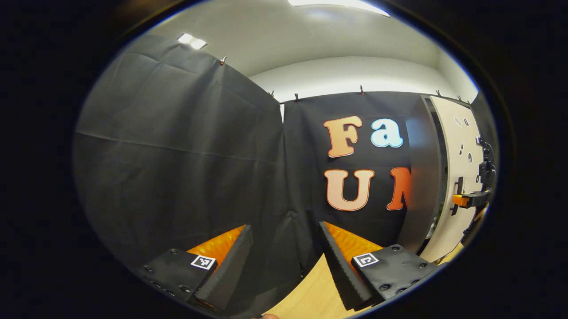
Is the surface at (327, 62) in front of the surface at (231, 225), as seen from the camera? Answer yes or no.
No.

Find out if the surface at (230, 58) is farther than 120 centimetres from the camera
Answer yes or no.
Yes.

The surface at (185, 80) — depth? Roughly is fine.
37 centimetres.

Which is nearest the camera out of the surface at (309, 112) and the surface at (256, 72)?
The surface at (309, 112).

